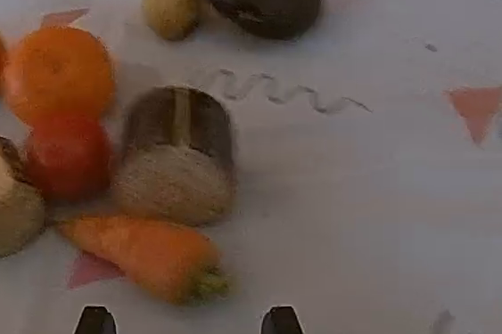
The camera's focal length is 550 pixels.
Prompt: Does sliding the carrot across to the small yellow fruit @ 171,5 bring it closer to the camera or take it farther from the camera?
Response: farther

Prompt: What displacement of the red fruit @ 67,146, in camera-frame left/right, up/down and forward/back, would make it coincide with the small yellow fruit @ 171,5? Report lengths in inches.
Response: 1.2 in right; 2.4 in up; 2.0 in forward

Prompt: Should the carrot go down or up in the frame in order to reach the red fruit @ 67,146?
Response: up

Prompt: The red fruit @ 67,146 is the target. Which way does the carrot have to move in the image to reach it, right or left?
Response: left

